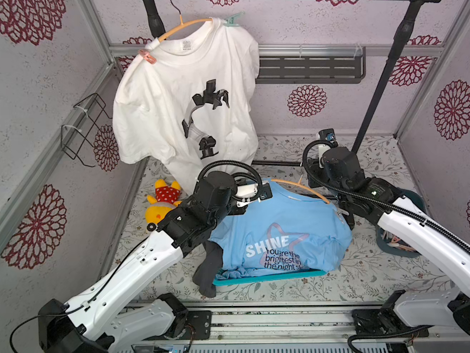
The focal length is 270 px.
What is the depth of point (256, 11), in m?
0.859
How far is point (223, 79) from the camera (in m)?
0.782
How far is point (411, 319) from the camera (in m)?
0.621
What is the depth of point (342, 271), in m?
0.857
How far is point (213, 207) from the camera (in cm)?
54.6
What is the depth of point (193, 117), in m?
0.797
